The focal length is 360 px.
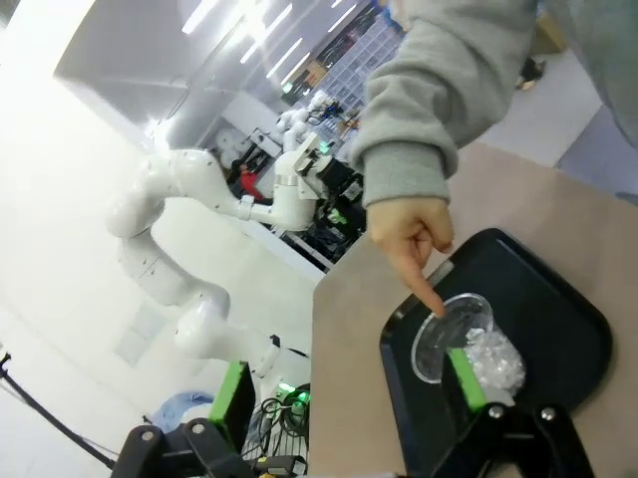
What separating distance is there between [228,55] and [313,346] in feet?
13.04

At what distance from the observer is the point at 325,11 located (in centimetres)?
491.8

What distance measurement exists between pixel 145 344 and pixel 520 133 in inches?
119.19

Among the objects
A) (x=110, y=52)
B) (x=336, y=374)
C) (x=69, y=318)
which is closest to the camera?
(x=336, y=374)

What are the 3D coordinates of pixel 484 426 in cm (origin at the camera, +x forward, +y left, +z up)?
(8.6, -4.7, -5.0)

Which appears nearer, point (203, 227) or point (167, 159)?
point (167, 159)

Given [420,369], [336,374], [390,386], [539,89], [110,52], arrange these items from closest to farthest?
1. [420,369]
2. [390,386]
3. [336,374]
4. [110,52]
5. [539,89]

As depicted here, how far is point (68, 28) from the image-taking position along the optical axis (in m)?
1.37

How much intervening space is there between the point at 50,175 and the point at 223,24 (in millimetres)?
2288

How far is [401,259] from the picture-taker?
0.34 metres

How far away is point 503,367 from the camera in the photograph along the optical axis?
0.946 feet

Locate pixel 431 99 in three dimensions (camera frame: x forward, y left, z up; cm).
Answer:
(32.6, -11.3, 15.3)

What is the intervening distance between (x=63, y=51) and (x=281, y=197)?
1857 mm

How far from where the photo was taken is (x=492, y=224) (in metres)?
0.53

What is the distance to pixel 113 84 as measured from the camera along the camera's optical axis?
217.9 centimetres

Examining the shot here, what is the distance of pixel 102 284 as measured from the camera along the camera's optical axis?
6.454 feet

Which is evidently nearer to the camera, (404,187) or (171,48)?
(404,187)

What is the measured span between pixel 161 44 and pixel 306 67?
4.12m

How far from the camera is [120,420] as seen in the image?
237.1cm

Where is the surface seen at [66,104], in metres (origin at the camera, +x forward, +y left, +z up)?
(1.531, 1.425, 0.827)

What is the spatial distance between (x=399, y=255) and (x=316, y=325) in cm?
54.7

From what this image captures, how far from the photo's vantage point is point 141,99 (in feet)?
9.05

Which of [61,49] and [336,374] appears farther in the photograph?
[61,49]
